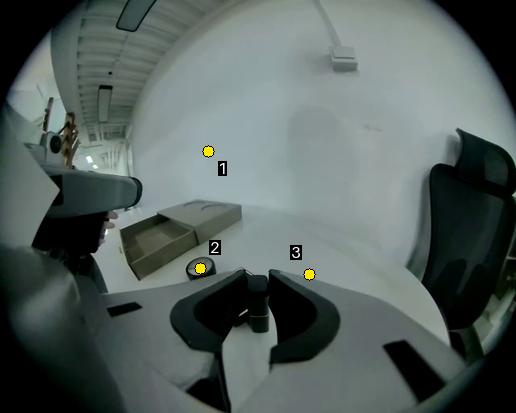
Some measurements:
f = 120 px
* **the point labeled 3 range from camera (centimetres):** 18.5
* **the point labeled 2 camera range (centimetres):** 17.3
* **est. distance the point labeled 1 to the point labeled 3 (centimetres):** 68.1
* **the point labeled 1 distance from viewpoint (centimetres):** 59.3
